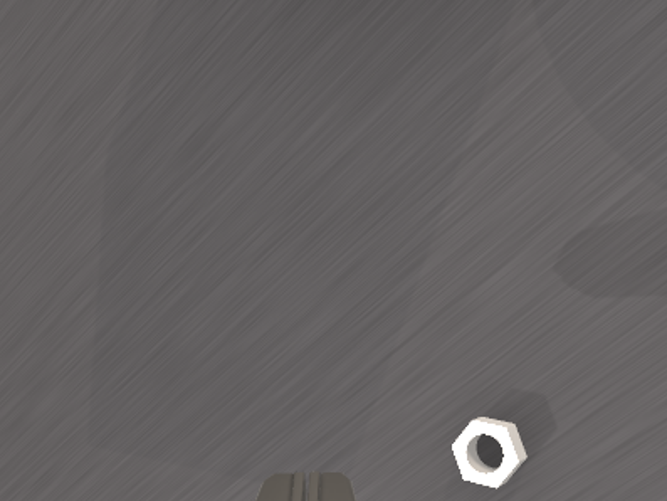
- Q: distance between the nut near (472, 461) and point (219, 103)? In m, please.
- about 0.083 m
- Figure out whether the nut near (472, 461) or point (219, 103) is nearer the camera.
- the nut near (472, 461)
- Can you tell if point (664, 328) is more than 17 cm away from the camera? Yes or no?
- no
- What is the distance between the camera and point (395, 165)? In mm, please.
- about 140 mm
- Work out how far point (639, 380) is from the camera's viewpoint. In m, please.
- about 0.117 m
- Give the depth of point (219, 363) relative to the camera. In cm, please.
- about 15.5 cm
